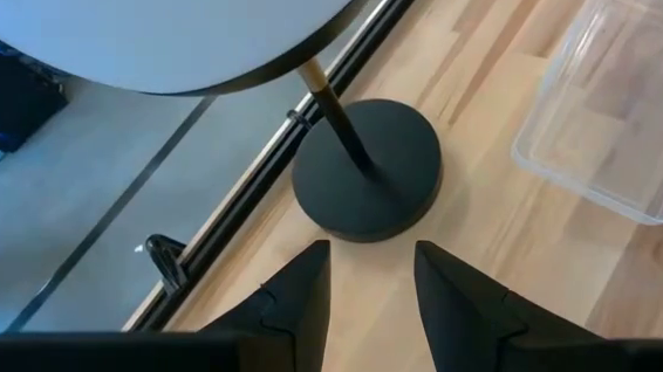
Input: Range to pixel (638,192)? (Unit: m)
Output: 0.302 metres.
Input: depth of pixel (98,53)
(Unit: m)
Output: Depth: 0.136 metres.
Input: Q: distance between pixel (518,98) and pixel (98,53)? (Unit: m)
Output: They're about 0.366 metres apart.
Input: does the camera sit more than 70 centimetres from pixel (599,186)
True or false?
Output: false
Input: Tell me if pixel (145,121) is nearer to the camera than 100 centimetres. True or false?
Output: false
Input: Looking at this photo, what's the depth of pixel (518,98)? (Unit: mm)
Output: Close to 379 millimetres.
